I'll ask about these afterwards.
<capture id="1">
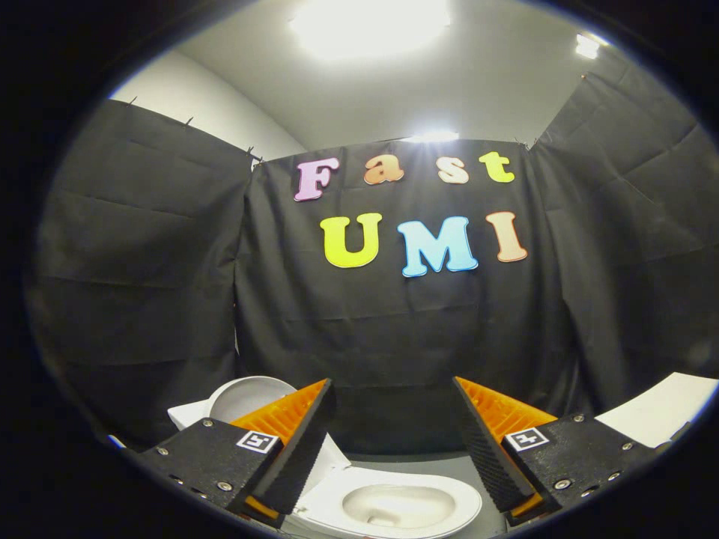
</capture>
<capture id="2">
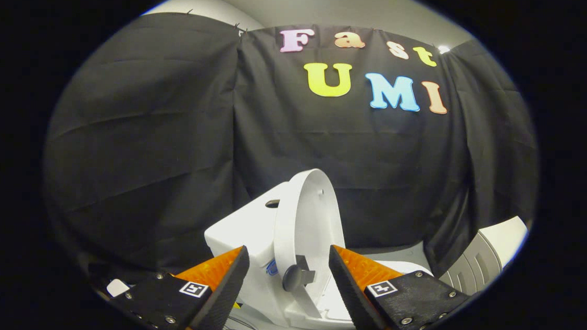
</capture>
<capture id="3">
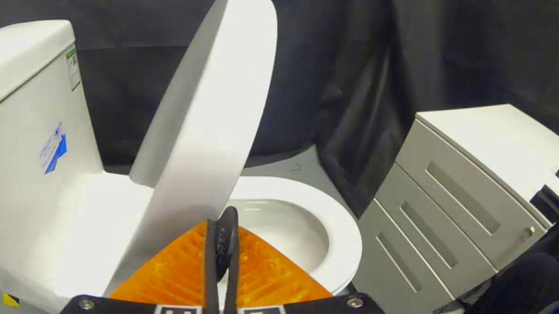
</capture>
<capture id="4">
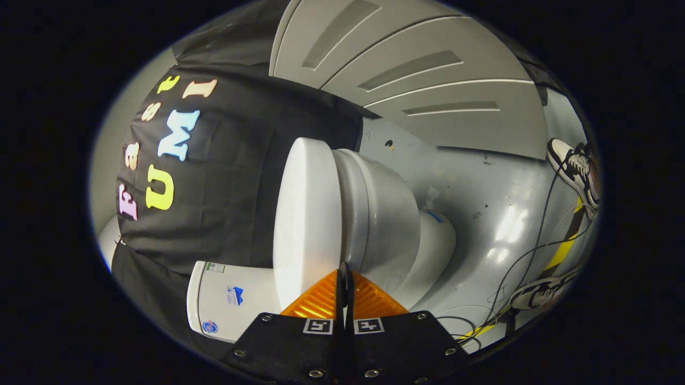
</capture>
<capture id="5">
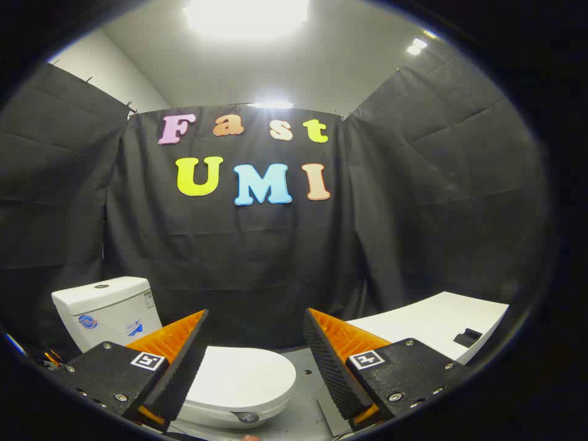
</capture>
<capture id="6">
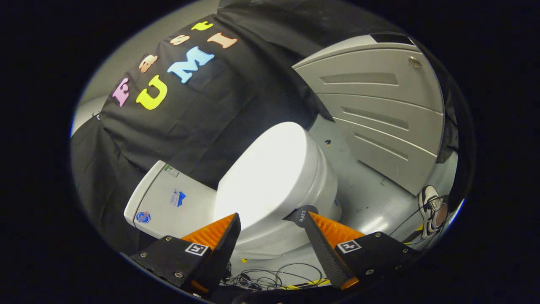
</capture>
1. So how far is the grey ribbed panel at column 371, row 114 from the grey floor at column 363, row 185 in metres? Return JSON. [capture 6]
{"estimate_m": 0.516}
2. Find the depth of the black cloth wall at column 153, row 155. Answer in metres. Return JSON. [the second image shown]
{"estimate_m": 0.652}
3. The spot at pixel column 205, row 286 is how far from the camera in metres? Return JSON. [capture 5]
{"estimate_m": 1.114}
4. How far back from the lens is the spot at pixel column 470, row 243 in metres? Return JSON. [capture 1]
{"estimate_m": 1.142}
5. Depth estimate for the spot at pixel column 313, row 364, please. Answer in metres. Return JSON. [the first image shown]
{"estimate_m": 1.161}
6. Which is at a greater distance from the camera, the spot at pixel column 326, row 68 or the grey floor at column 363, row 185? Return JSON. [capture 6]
{"estimate": "grey floor at column 363, row 185"}
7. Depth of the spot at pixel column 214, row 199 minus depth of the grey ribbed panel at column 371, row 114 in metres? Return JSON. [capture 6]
{"estimate_m": 0.249}
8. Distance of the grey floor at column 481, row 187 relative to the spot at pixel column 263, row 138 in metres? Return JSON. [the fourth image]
{"estimate_m": 1.236}
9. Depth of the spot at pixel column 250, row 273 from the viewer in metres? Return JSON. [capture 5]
{"estimate_m": 1.210}
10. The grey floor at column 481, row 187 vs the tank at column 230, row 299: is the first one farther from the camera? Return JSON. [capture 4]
{"estimate": true}
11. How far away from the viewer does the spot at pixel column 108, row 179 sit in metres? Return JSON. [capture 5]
{"estimate_m": 0.932}
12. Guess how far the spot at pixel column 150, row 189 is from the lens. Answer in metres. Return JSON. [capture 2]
{"estimate_m": 0.641}
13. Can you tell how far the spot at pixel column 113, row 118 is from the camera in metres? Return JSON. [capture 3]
{"estimate_m": 1.087}
